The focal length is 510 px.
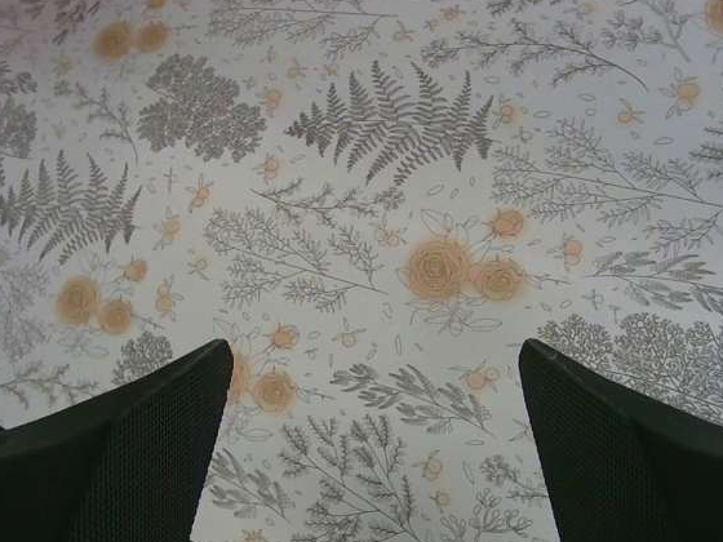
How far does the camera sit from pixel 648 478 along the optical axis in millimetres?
76

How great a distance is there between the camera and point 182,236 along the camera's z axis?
15.75 inches

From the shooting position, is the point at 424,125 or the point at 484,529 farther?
the point at 424,125

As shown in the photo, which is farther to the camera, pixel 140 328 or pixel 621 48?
pixel 140 328

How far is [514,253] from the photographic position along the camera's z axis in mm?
332

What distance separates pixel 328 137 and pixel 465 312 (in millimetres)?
168

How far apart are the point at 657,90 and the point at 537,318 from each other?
0.570ft

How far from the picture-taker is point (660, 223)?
313mm

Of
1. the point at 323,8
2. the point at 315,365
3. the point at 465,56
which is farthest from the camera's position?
the point at 323,8

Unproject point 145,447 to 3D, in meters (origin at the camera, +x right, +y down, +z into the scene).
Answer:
(-0.041, 0.034, 0.096)

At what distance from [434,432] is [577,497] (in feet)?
0.728

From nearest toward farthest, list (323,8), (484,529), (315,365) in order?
(484,529) < (315,365) < (323,8)

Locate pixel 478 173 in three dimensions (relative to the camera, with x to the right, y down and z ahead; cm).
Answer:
(8.1, -6.7, 35.1)

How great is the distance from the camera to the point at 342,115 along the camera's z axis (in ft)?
1.277

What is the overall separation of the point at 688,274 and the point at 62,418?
33.2 centimetres

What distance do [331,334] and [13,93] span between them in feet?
1.285

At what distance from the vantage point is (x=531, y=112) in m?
0.352

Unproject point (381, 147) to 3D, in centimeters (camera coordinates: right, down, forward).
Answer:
(1.5, -9.0, 37.5)

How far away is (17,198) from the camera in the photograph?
17.84 inches

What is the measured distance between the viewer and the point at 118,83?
454 mm

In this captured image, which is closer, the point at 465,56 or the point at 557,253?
the point at 557,253

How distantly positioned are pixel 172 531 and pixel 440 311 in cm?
24.8

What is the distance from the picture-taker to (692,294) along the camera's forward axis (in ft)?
0.980
